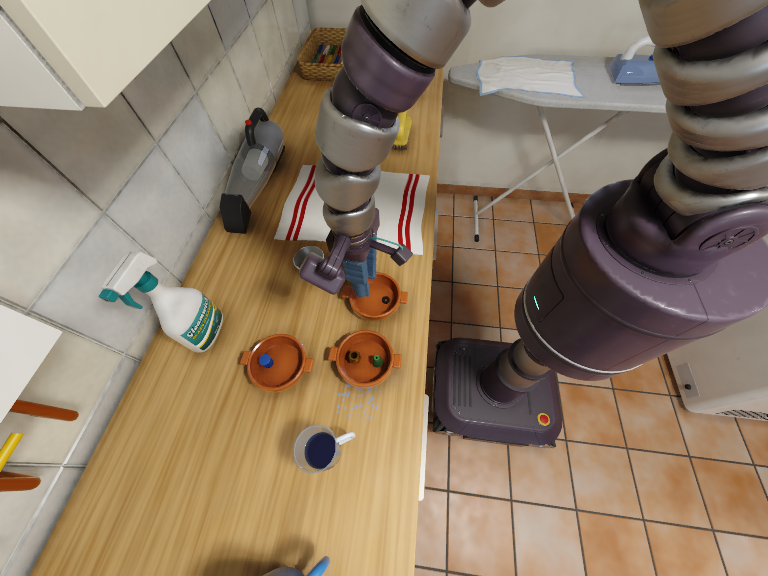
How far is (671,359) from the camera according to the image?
1.53 m

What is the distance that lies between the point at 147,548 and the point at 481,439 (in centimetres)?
112.4

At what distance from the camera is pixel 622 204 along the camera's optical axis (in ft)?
1.61

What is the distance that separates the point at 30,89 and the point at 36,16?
6.4 cm

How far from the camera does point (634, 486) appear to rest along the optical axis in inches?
52.21

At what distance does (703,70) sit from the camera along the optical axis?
0.895 ft

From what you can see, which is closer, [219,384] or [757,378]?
[219,384]

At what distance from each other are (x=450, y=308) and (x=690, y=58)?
1519 mm

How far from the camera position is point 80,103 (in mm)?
237

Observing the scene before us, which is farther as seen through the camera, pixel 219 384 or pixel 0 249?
pixel 219 384

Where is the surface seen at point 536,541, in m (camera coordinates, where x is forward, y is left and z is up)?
(1.241, -0.598, -0.993)

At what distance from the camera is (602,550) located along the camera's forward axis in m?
1.22

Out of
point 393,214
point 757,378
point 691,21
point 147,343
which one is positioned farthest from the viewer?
point 757,378

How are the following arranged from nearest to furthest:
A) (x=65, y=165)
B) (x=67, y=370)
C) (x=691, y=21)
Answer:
1. (x=691, y=21)
2. (x=65, y=165)
3. (x=67, y=370)

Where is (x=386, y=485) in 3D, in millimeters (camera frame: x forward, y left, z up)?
(567, -4, -354)

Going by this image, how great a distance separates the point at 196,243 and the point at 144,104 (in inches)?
12.73

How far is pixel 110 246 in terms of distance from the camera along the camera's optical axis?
1.986 ft

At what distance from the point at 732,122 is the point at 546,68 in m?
1.34

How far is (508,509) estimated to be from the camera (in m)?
1.29

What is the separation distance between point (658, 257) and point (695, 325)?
0.374 ft

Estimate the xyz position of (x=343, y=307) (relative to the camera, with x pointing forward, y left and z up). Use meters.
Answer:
(0.750, 0.096, -0.046)

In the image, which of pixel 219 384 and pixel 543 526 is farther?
pixel 543 526

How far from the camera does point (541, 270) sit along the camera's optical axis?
2.223ft
